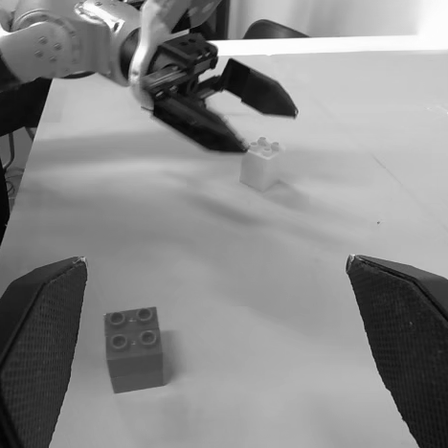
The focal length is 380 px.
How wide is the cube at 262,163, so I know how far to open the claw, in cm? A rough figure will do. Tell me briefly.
About 4 centimetres across.
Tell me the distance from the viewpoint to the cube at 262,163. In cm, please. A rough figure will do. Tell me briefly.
Looks like 34 centimetres.
